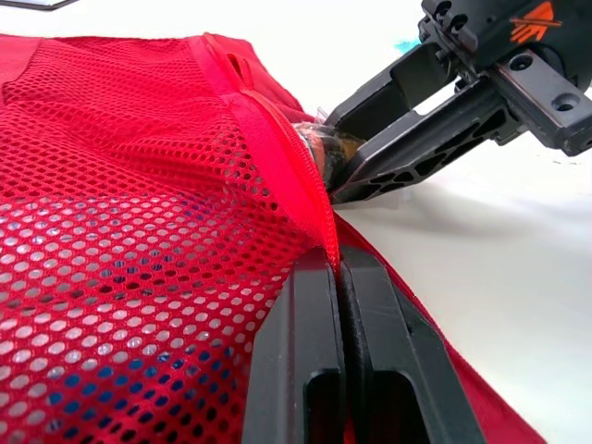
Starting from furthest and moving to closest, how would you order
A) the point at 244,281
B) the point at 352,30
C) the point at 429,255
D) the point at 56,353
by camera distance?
the point at 352,30 > the point at 429,255 > the point at 244,281 > the point at 56,353

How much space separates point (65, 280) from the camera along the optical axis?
9.4 centimetres

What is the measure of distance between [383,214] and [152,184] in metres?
0.096

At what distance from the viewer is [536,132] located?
107mm

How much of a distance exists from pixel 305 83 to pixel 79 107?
0.143m

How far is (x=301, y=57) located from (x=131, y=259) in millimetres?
234

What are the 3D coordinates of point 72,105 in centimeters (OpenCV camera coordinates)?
(-10.2, -5.3, 16.6)

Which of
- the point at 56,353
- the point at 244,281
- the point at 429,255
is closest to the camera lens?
the point at 56,353

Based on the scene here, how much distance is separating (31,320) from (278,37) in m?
0.296

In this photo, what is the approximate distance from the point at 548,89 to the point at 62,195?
151 mm

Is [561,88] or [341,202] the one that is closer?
[561,88]

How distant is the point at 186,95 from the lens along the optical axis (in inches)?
7.52

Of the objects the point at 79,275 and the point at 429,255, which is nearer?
the point at 79,275

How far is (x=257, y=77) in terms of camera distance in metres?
0.210

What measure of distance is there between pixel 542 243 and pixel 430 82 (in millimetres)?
85

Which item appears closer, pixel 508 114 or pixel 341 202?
pixel 508 114

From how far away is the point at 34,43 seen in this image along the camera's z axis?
0.688ft

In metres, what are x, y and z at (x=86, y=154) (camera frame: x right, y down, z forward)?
(-0.083, -0.027, 0.143)

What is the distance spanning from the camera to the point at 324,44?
30.2 cm

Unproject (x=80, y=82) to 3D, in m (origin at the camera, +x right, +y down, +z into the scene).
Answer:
(-0.109, -0.071, 0.184)

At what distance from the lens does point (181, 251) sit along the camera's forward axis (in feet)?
0.350

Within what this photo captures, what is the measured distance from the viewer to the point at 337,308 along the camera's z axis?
6.7cm

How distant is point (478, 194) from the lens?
17.7 cm
